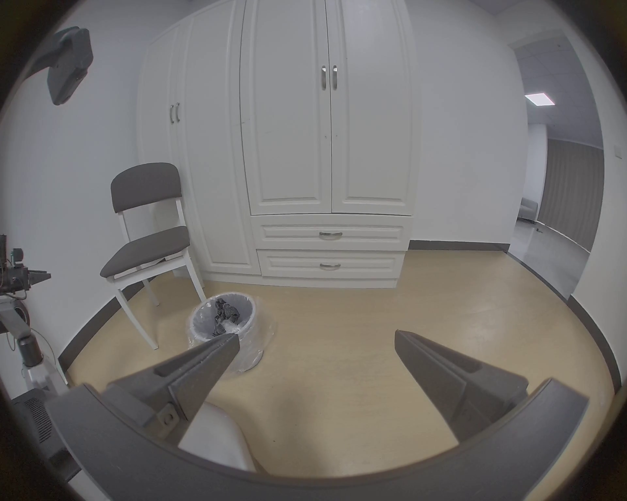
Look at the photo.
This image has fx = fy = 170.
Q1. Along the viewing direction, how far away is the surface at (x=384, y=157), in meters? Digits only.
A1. 0.635

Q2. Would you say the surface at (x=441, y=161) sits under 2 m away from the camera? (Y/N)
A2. Y.

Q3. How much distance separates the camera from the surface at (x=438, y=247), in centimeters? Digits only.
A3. 135.3

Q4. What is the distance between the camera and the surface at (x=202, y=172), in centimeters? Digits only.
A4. 72.0

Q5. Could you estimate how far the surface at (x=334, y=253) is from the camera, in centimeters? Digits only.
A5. 85.7

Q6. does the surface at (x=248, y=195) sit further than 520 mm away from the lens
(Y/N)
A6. Y.

